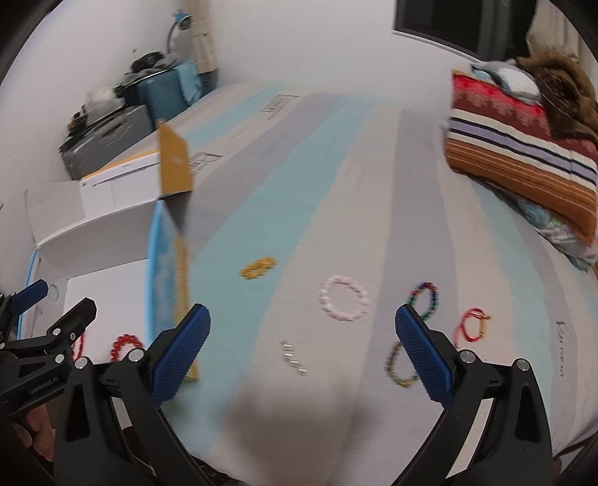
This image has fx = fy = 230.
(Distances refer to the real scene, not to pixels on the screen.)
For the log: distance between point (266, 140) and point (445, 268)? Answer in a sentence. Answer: Measured point to point, point (266, 140) and point (445, 268) are 61.7 cm apart.
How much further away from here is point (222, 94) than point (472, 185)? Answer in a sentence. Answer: Relative to the camera, point (222, 94) is deeper than point (472, 185) by 36.4 cm.
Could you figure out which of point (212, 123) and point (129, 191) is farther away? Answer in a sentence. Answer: Given point (212, 123) and point (129, 191), the farther one from the lens is point (212, 123).
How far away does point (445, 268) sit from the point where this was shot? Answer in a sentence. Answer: From the lens, point (445, 268) is about 37.2 cm away.
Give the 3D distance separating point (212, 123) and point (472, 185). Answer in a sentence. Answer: Point (212, 123) and point (472, 185) are 98.2 cm apart.
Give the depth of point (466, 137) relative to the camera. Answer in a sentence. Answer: In camera coordinates, point (466, 137) has a depth of 56.7 cm.
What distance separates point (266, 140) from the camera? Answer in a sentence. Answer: By my estimate, point (266, 140) is 67.6 cm from the camera.
